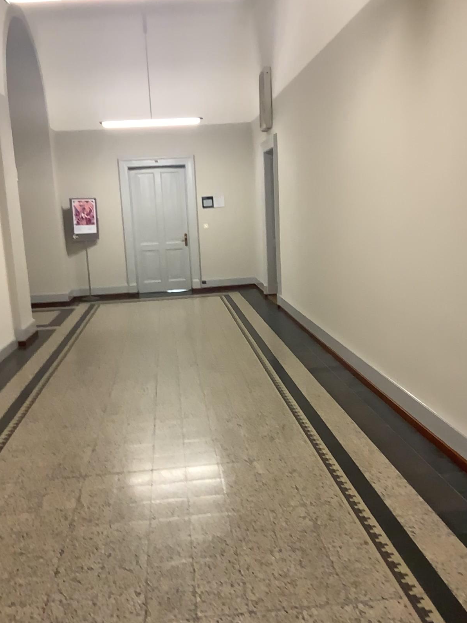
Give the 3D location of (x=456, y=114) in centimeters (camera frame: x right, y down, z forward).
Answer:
(121, -107, 342)

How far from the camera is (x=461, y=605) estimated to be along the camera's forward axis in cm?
240

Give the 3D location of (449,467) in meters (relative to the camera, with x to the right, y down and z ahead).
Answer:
(1.22, 0.88, 3.56)

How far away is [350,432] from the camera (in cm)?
419

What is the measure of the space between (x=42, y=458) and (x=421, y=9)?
363 cm

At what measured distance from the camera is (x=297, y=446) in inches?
158

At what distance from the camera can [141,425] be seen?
446 cm

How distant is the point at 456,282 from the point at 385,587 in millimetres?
1802

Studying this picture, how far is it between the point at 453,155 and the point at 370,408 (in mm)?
1988

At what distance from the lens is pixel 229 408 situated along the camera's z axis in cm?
478

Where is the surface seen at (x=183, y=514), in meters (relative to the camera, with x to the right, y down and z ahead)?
(-0.26, 1.03, 3.18)

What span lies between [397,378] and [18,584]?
2971 millimetres

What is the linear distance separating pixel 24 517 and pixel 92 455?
2.55 ft

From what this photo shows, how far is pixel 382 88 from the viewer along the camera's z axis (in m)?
4.52

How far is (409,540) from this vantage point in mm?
2856

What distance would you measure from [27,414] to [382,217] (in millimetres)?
3077

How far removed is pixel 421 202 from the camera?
13.0ft

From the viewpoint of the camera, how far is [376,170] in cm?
476
